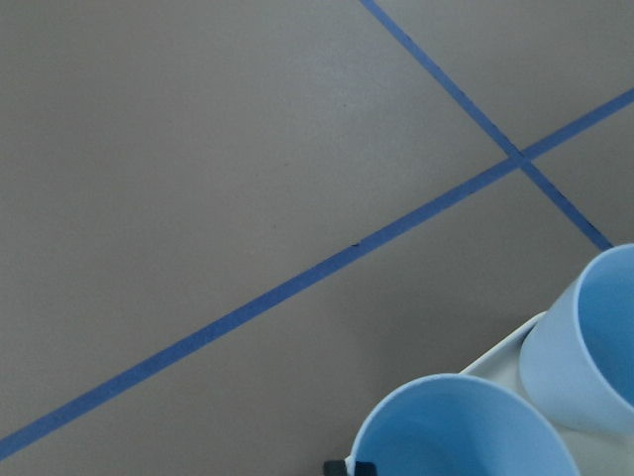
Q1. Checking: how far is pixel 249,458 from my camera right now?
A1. 24.6 cm.

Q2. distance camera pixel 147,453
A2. 24.7 cm.

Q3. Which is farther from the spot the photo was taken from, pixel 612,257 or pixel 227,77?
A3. Pixel 227,77.

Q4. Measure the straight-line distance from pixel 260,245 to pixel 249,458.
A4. 12.7 cm.

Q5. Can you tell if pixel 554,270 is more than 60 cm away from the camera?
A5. No.

